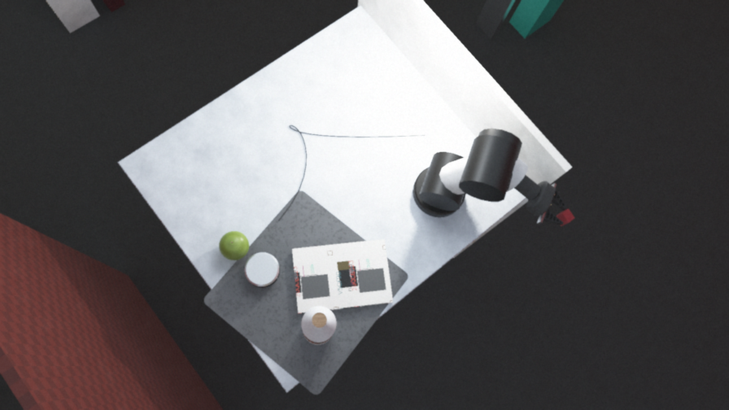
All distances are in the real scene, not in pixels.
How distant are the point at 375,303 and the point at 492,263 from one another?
111.6 cm

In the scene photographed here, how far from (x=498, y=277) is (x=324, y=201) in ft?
3.823

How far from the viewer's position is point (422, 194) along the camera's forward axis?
4.719 ft

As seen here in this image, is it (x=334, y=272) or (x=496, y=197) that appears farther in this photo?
(x=334, y=272)

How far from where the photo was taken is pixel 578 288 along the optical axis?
96.31 inches

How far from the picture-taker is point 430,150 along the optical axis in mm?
1593

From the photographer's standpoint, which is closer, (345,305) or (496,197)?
(496,197)

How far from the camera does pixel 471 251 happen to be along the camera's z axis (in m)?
2.450

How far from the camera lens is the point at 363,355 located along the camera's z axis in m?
2.299

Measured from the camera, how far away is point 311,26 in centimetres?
267.2

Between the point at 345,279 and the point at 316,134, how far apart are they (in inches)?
15.87

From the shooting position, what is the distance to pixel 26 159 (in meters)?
2.394

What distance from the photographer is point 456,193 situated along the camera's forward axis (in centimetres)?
140.3

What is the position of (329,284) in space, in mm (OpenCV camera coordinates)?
(-87, 200, 1456)

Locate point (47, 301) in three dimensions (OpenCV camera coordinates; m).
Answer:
(-0.683, 0.208, 1.246)

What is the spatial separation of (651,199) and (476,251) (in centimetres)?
84.7

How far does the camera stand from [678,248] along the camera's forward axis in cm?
253.3

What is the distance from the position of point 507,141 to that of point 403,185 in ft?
1.204

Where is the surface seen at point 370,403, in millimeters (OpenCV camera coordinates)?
(24, 774, 2252)

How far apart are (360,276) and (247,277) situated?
282mm
